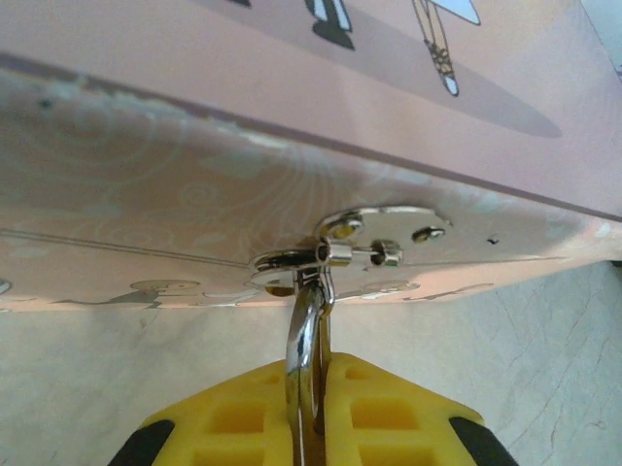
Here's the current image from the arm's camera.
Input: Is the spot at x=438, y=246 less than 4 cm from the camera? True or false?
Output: False
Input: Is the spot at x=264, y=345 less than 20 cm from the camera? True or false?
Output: True
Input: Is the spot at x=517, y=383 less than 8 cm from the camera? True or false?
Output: False
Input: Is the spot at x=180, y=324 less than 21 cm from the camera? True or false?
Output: True
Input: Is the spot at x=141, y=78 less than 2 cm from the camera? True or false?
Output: False
